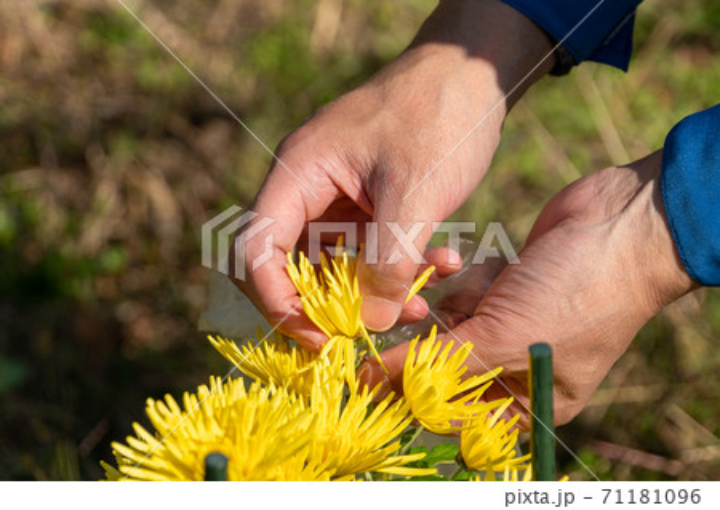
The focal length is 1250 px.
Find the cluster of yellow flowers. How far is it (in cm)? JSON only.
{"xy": [324, 403], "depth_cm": 59.2}
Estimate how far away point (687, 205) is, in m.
0.755
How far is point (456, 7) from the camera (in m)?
0.873
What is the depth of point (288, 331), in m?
0.707
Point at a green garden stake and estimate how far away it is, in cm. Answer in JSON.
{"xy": [541, 413], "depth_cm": 53.6}
